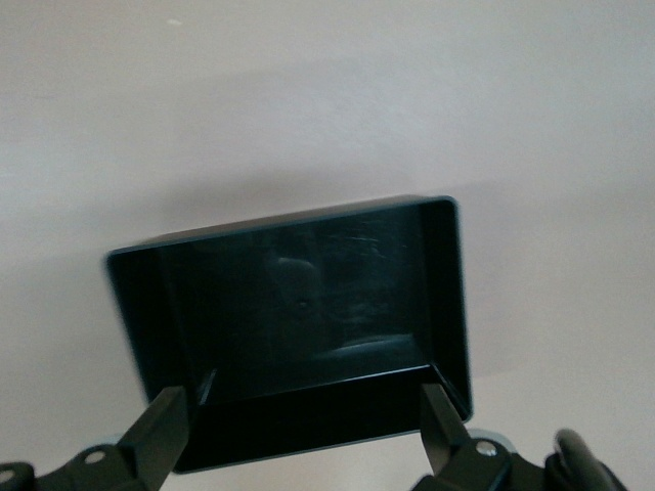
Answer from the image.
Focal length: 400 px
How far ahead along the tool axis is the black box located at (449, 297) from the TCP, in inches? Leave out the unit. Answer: 9.8
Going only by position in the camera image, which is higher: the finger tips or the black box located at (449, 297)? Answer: the black box located at (449, 297)
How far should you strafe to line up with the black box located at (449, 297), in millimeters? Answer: 138 right
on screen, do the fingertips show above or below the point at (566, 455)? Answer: above
